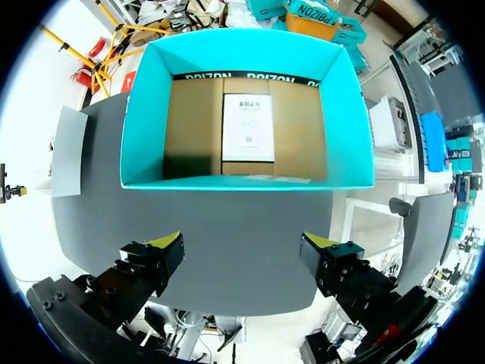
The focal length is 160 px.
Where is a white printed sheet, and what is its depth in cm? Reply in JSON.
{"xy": [248, 127], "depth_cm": 34.8}
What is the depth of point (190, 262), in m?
0.350
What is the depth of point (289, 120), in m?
0.348
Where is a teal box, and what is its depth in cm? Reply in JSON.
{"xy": [144, 114], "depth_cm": 23.9}
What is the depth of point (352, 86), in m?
0.215
